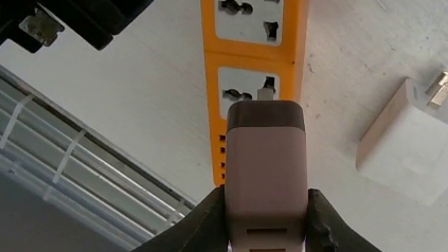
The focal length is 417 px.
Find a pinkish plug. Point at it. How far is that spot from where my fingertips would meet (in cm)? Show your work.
Where the fingertips would meet: at (268, 197), depth ≈ 14.9 cm
Pinkish plug: at (266, 156), depth ≈ 13.2 cm
Ahead = object depth − fingertip depth = 13.2 − 14.9 = -1.7 cm
Right of the fingertips ≈ 0.0 cm
Down from the fingertips ≈ -1.5 cm
Straight-line distance = √(ahead² + right² + down²) = √((-1.7)² + 0.0² + (-1.5)²) = 2.3 cm
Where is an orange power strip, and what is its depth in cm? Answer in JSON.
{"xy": [256, 7], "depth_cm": 19.6}
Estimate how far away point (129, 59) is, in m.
0.27
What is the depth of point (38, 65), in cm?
28.3
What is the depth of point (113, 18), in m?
0.10
